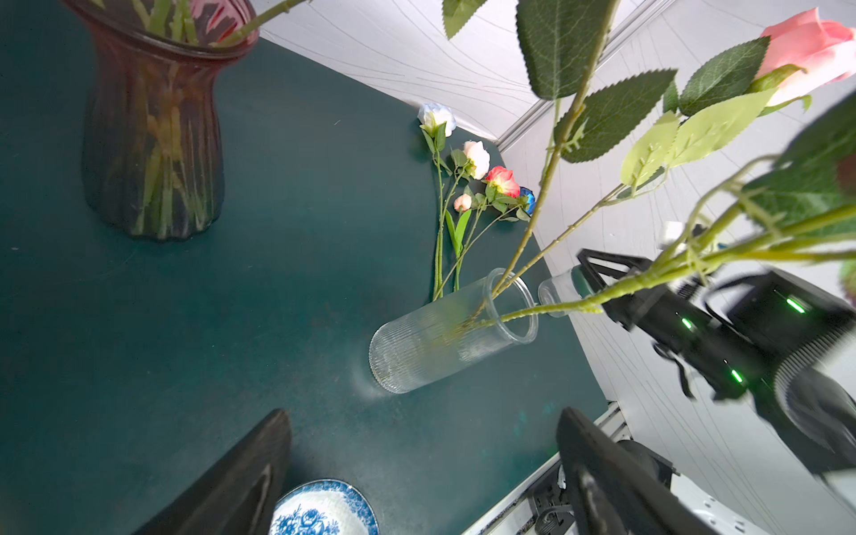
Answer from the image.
Operator: Vertical direction only, in the image: which way is the blue-and-white bowl seen at (325,508) from the dark vase seen at (153,153), up or down?
[1] up
[2] down
Robot: [2] down
Operator: Would a person carrying the dark vase seen at (153,153) over to the blue-and-white bowl seen at (325,508) have to move it toward the right or the left side of the photo?
[1] right
[2] left
Robot: [1] right
Operator: Holding the gripper in place, would the stem seen at (242,36) need a rightward shift to come in line with it?
[1] Yes
[2] No
Robot: [1] Yes
Operator: Would the fingertips stop short of the stem seen at (242,36) with the gripper advancing 0.3 meters?
[1] Yes
[2] No
Robot: [2] No
